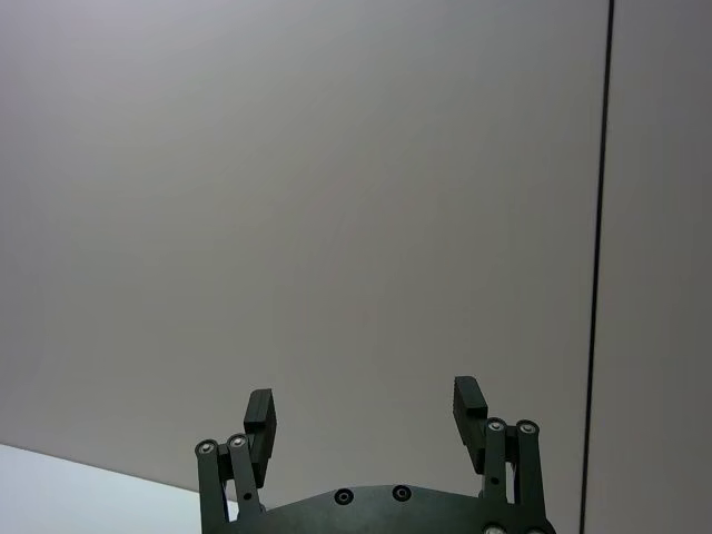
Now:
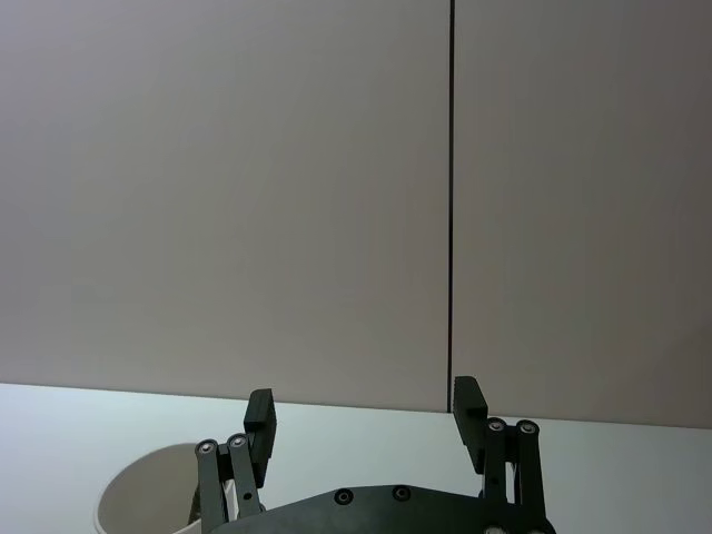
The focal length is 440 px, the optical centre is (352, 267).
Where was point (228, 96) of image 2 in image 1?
[348, 194]
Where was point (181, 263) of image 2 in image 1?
[275, 360]
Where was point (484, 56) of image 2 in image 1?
[644, 166]
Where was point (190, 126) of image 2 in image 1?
[305, 221]
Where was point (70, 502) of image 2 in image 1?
out of view
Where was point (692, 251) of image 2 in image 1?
out of view
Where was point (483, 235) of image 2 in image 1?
[634, 368]
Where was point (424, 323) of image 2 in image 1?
[550, 466]
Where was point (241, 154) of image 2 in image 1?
[354, 253]
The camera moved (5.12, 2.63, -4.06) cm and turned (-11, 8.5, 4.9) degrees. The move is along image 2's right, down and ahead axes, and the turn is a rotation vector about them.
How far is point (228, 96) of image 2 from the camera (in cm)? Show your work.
Match in image 1: (348, 194)
Lens distortion: small
Without the rotation = (348, 194) rotated by (11, -8.5, -4.9) degrees = (270, 105)
Parallax in x = 270 - 228 = 42 px
Pixels from centre = 270 - 352 = -82 px
Depth = (focal length * move right - pixels from centre * move ahead) / parallax = (440 * 5.12 - (-82) * (-4.06)) / 42 = (2252.8 - 332.92) / 42 = 1919.88 / 42 = 45.7 cm
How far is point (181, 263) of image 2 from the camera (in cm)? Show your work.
Match in image 1: (275, 360)
Lens distortion: small
Without the rotation = (275, 360) rotated by (11, -8.5, -4.9) degrees = (213, 285)
Parallax in x = 213 - 181 = 32 px
Pixels from centre = 213 - 352 = -139 px
Depth = (focal length * move right - pixels from centre * move ahead) / parallax = (440 * 5.12 - (-139) * (-4.06)) / 32 = (2252.8 - 564.34) / 32 = 1688.46 / 32 = 52.8 cm
